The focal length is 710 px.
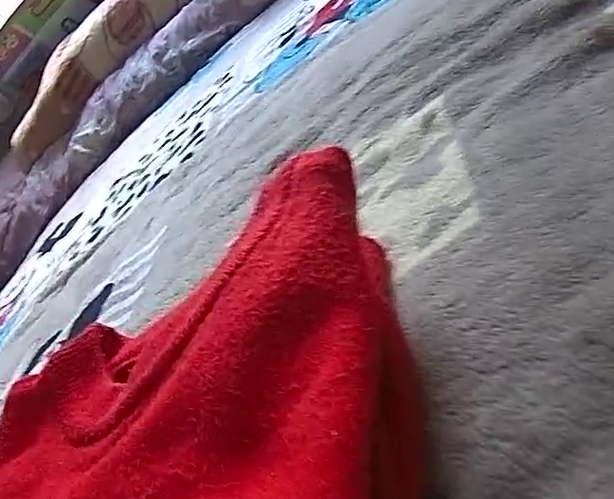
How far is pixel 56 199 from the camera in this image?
1360 millimetres

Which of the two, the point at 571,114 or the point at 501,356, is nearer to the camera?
the point at 501,356

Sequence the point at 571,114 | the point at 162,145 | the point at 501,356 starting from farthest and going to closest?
the point at 162,145 > the point at 571,114 > the point at 501,356

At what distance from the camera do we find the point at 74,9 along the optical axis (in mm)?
1622

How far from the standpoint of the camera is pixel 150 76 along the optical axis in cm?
122.6

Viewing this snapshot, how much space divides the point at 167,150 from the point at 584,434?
0.72m

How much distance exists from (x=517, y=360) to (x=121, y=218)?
610 mm

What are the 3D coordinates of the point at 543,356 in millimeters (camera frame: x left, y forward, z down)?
(-54, 152, 23)

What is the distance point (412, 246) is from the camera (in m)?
0.23

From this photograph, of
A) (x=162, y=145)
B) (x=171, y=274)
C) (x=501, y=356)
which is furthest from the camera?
(x=162, y=145)

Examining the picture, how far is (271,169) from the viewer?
409 mm

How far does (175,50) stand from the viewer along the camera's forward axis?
120.1 cm

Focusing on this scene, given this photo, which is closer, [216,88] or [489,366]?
[489,366]

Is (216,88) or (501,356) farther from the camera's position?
(216,88)

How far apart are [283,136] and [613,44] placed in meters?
0.24

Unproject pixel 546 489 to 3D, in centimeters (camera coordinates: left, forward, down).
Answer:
(-4.7, 12.5, 4.4)

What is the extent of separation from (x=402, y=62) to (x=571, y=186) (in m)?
0.20

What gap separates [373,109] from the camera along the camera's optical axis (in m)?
0.35

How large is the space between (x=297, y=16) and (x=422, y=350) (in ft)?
2.23

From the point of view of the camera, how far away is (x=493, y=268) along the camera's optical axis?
18.9 cm

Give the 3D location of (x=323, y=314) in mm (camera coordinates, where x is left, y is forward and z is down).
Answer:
(-4, 157, 14)

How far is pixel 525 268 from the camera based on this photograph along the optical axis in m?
0.18
